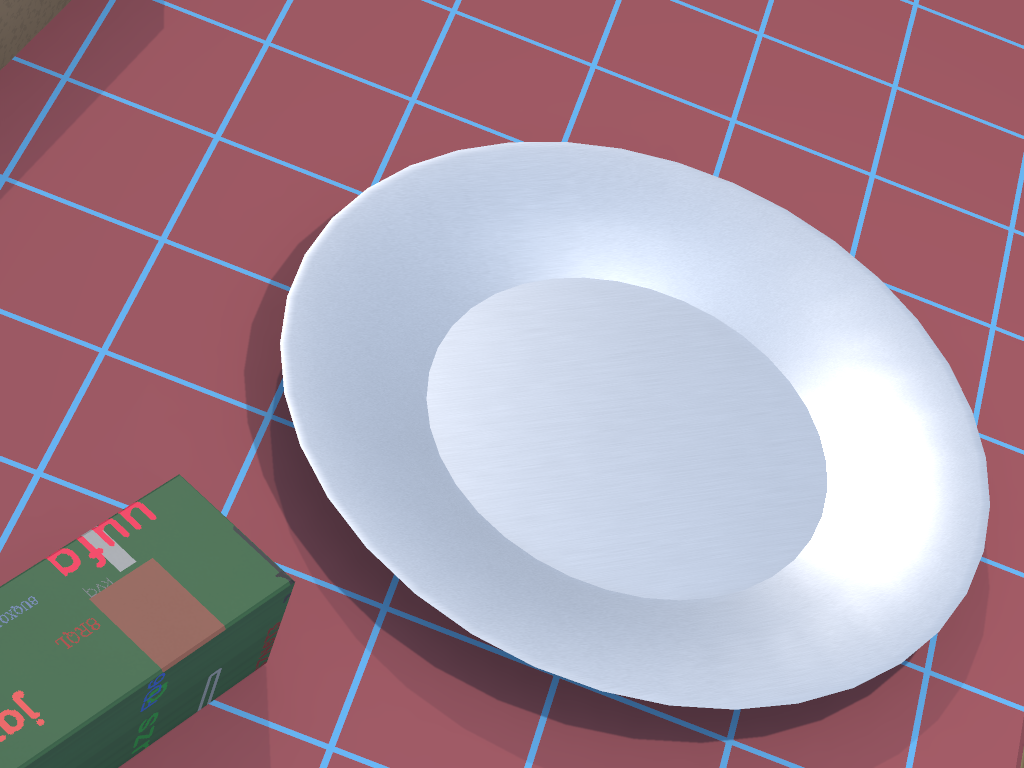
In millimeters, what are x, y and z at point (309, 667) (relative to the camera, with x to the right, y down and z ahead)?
(-55, 77, 754)

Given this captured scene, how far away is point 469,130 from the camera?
91.7 centimetres

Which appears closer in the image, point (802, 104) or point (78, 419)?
point (78, 419)

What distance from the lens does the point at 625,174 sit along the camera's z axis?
2.951 feet

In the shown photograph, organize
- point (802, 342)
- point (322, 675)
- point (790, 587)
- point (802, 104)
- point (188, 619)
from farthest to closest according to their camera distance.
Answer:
1. point (802, 104)
2. point (802, 342)
3. point (790, 587)
4. point (322, 675)
5. point (188, 619)

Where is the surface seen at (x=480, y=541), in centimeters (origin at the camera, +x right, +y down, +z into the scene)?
(-0.9, 4.5, 79.0)

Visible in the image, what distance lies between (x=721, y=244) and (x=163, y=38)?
194 mm

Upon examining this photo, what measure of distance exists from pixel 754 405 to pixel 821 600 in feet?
0.261

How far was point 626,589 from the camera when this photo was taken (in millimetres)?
798

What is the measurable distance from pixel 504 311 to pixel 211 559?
0.172m

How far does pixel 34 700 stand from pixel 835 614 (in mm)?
245

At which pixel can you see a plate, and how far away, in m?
[635,425], 0.842 m

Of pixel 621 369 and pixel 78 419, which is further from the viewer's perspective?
pixel 621 369

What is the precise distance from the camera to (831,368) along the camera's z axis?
87.6 cm

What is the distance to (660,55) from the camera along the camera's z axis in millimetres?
971

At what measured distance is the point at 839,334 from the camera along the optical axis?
0.883 m

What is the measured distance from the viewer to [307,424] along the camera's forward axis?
0.789 m

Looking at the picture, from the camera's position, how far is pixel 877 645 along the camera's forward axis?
0.794 m
